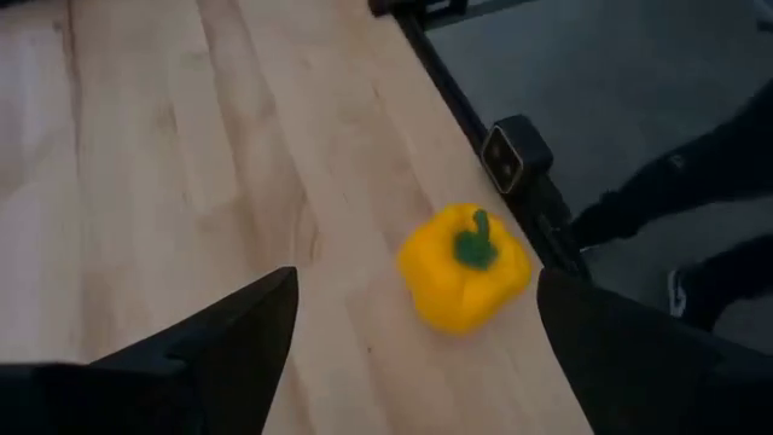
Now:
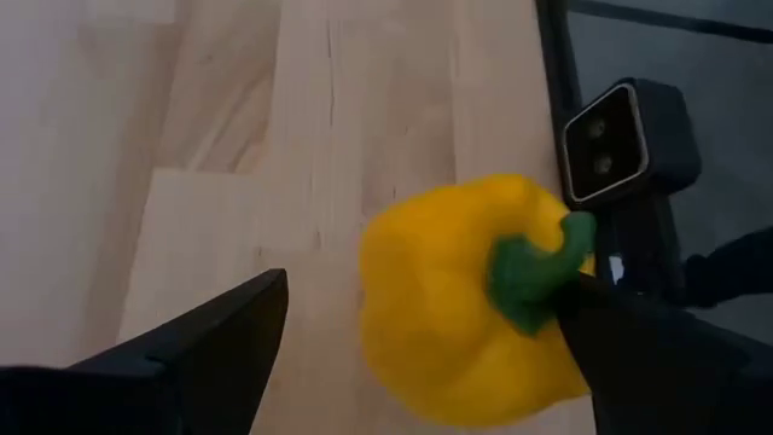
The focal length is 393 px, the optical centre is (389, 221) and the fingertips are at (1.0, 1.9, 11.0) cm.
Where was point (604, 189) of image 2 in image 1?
[512, 182]
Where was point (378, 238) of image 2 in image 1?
[405, 258]
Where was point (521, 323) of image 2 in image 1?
[479, 268]
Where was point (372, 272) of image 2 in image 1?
[409, 275]
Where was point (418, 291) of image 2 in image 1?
[430, 275]
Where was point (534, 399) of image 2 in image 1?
[498, 298]
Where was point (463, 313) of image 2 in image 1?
[451, 277]
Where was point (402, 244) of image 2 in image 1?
[417, 259]
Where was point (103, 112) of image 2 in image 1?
[230, 260]
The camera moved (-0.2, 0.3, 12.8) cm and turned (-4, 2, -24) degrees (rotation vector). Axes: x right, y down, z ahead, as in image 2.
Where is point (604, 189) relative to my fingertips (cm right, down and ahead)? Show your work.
In image 1: (512, 182)
Lens distortion: small
Corrected for the turn = (512, 182) rotated by (4, -2, 24) degrees = (509, 206)
Disparity in x = 509 − 604 = -95 px
Pixels from centre = 509 − 389 = 120 px
Depth = (focal length × move right − pixels from centre × move ahead) ÷ disparity = (393 × (-0.2) − 120 × 12.8) ÷ (-95) = (-78.6 − 1536) ÷ (-95) = -1614.6 ÷ (-95) = 17.0 cm
Right of the camera = (x − centre x) × depth ÷ focal length = (604 − 389) × 17.0 ÷ 393 = 9.3 cm
Down from the camera = (y − centre y) × depth ÷ focal length = (189 − 221) × 17.0 ÷ 393 = -1.4 cm
From the fingertips = (right, down, depth) − fingertips = (9.3, -1.4, 17.0) − (1.0, 1.9, 11.0) = (8.3, -3.3, 6.0) cm
Is that point where the fingertips would close? no
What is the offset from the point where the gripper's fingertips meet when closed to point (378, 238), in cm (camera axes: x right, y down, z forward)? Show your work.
In image 1: (405, 258)
Lens distortion: small
Corrected for the turn = (405, 258) rotated by (4, -2, 24) degrees = (381, 232)
Disparity in y = 232 − 238 = -6 px, too small to triangulate
Depth ≈ 11.4 cm
Right of the camera = (x − centre x) × depth ÷ focal length = (378 − 389) × 11.4 ÷ 393 = -0.3 cm
Down from the camera = (y − centre y) × depth ÷ focal length = (238 − 221) × 11.4 ÷ 393 = 0.5 cm
From the fingertips = (right, down, depth) − fingertips = (-0.3, 0.5, 11.4) − (1.0, 1.9, 11.0) = (-1.3, -1.4, 0.4) cm
Is that point where the fingertips would close? maybe
